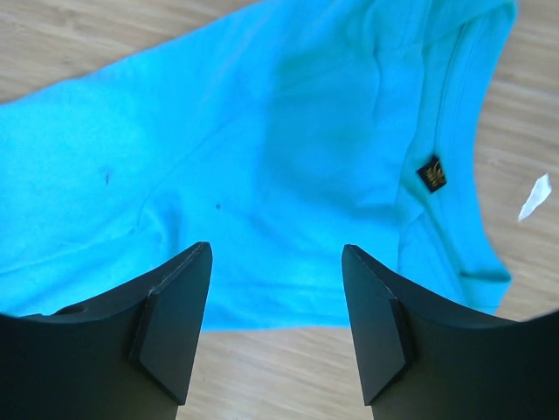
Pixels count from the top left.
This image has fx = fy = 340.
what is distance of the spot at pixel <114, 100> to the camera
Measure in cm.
about 22.5cm
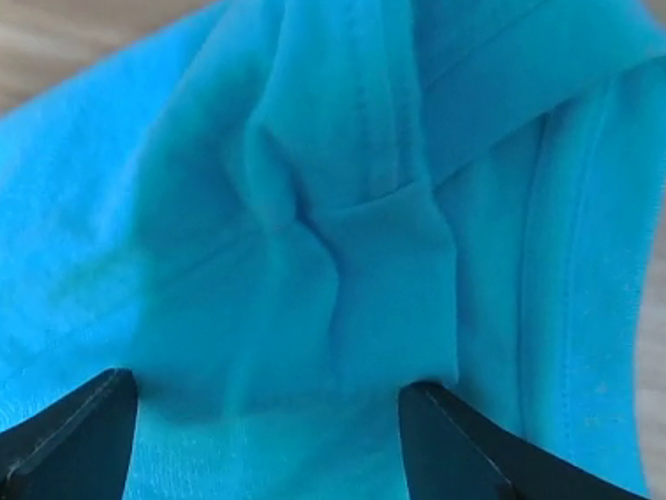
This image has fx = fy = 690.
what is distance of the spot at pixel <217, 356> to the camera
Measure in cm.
about 14.6cm
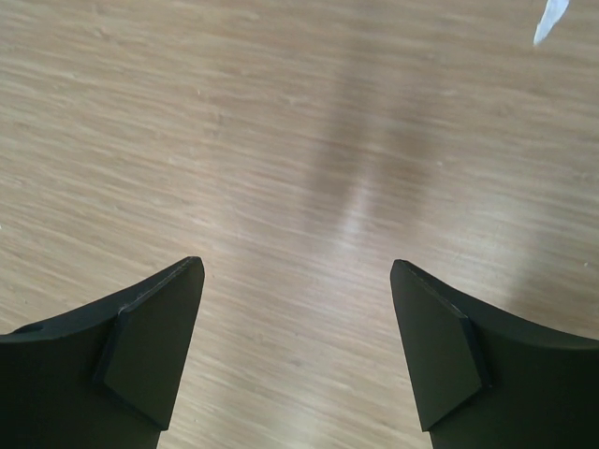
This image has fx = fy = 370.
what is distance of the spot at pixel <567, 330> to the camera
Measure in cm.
about 22.7cm
